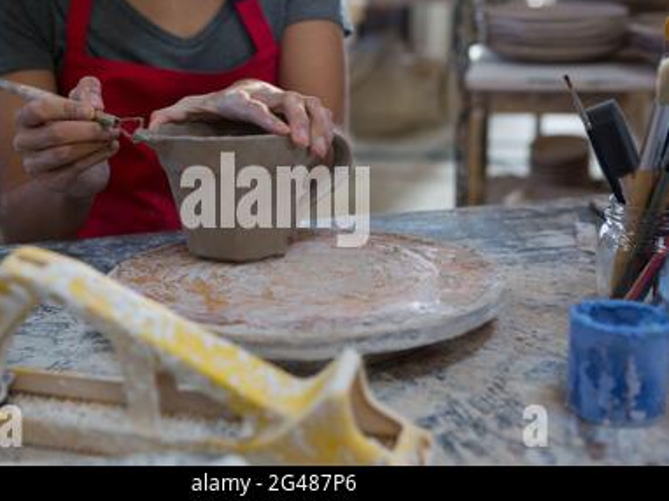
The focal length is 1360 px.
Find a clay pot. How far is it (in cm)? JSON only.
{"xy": [244, 155], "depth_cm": 102.0}
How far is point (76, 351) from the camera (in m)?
0.969
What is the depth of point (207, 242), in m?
1.061
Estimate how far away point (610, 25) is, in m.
2.008
